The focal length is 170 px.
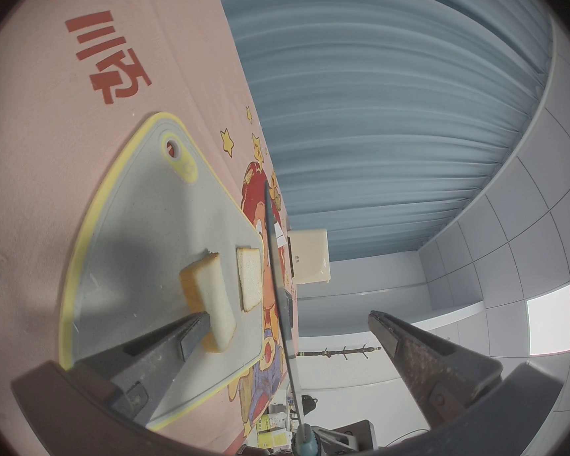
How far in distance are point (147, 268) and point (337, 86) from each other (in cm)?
100.3

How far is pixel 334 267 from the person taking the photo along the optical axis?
288.7cm

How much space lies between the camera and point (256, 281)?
0.730ft

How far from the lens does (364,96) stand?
2.359 ft

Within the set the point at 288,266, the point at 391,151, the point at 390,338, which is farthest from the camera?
the point at 391,151

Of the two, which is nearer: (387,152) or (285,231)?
(285,231)

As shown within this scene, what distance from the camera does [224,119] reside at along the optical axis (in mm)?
192

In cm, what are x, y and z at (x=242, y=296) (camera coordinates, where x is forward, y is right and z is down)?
(18.8, -4.9, 8.0)

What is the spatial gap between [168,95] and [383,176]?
1.445m

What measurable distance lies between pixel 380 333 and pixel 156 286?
127 millimetres

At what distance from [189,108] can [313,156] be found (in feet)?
3.460

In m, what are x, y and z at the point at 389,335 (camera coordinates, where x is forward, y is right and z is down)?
(0.070, 0.053, 0.054)

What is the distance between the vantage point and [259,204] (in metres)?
0.332

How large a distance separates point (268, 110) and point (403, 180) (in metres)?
1.181

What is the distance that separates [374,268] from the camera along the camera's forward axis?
274.9 cm

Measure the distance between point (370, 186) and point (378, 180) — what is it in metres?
0.087

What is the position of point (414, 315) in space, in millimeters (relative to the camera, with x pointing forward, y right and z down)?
(2233, 2144, 1431)

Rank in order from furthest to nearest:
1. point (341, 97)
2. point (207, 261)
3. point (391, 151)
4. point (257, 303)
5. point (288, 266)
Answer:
point (391, 151) > point (341, 97) > point (288, 266) > point (257, 303) > point (207, 261)

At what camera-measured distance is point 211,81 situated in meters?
0.156

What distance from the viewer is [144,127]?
2.95 inches

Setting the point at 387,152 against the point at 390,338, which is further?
the point at 387,152

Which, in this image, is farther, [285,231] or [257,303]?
[285,231]

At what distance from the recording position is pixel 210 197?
150 mm
